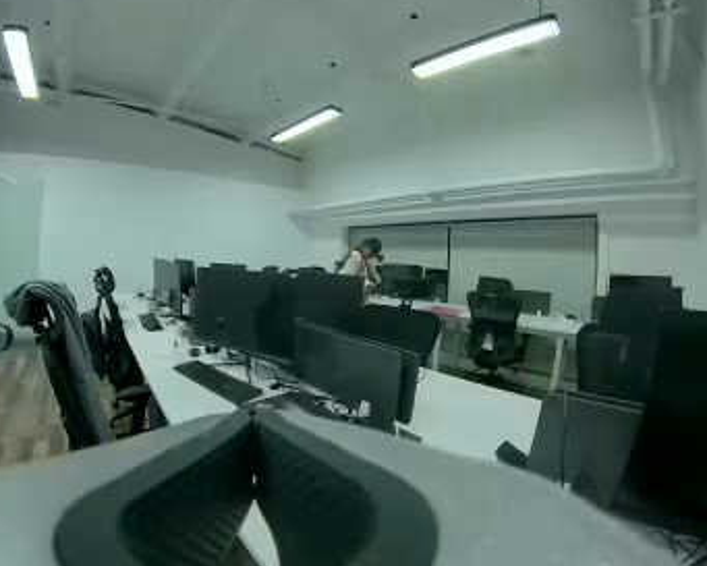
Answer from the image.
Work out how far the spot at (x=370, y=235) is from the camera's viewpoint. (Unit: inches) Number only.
205.9
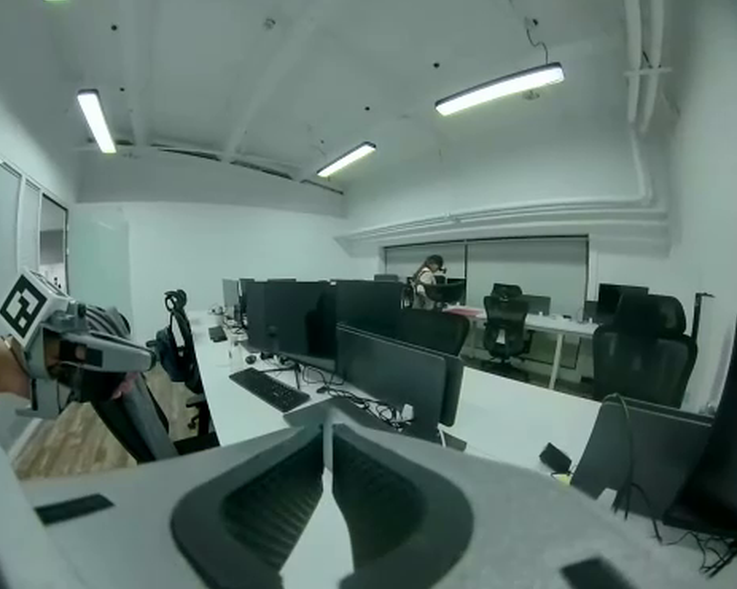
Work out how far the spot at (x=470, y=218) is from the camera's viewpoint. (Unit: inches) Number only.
127.1
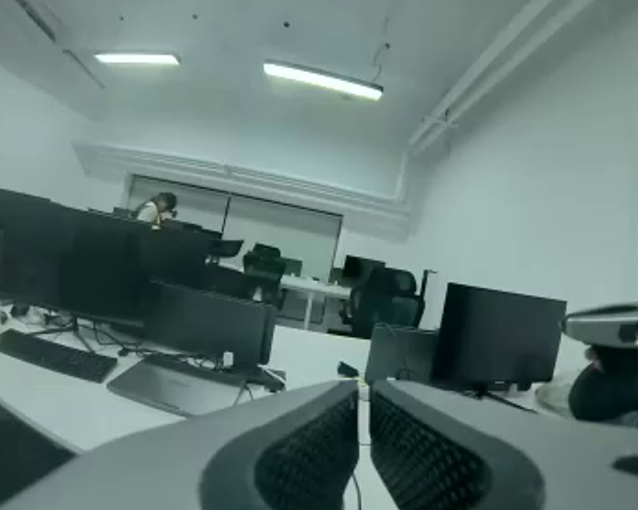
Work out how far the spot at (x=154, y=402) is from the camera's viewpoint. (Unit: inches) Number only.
26.2
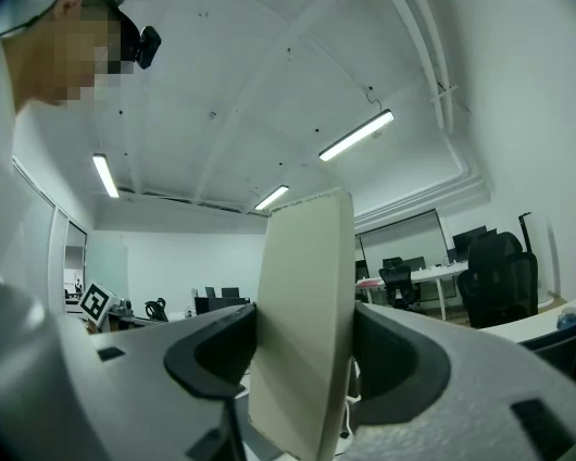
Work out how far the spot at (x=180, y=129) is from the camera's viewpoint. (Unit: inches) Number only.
84.9
